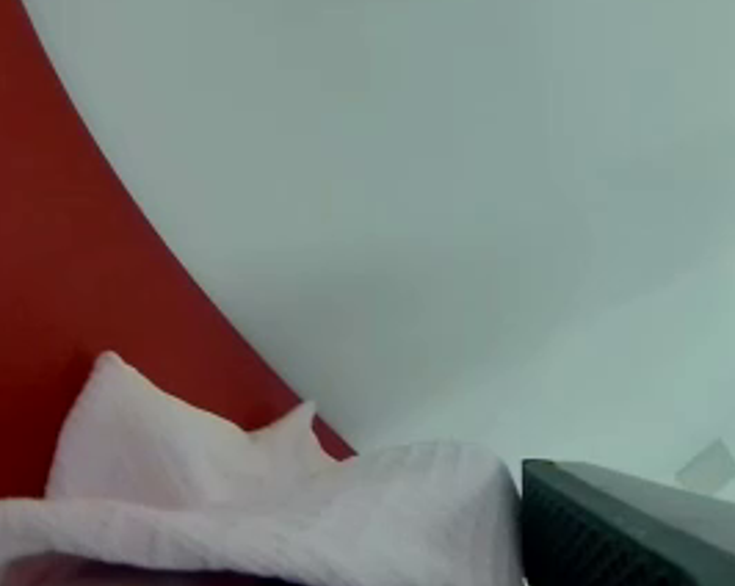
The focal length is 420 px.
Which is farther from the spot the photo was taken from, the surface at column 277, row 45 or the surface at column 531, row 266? the surface at column 531, row 266
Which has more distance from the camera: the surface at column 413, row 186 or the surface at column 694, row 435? the surface at column 694, row 435
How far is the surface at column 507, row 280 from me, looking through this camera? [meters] 0.329m
